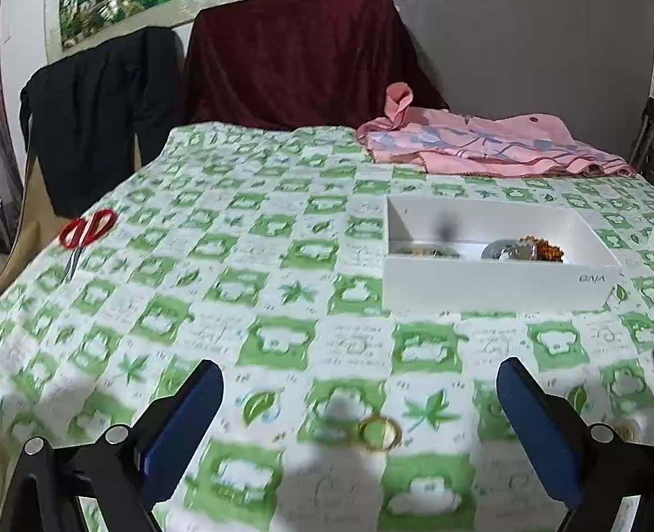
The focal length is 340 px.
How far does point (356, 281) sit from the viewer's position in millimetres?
258

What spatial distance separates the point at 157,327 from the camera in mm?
224

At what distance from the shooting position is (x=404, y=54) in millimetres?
639

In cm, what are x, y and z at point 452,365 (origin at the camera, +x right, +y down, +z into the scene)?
(7.5, 6.0, 18.9)

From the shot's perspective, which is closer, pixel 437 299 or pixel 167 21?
pixel 437 299

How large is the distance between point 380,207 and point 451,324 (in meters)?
0.175

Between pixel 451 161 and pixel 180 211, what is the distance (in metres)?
0.351

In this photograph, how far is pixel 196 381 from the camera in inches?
3.75

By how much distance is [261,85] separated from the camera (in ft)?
1.973

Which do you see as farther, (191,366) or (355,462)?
(191,366)

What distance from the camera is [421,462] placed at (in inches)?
5.57

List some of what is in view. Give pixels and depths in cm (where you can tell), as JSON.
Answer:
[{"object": "green-and-white tablecloth", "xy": [271, 245], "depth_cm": 30.6}, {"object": "dark red drape", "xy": [299, 56], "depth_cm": 56.0}, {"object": "open white box", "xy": [493, 286], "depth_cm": 20.9}, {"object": "gold ring", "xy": [380, 433]}]

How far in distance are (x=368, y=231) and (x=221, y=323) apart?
6.34 inches

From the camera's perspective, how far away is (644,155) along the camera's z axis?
1.755ft

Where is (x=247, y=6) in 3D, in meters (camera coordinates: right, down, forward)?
(-0.170, -0.504, 0.516)

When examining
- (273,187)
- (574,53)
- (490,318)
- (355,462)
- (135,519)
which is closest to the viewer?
(135,519)

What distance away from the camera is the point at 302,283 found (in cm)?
25.9

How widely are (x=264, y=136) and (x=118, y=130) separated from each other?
0.468 metres
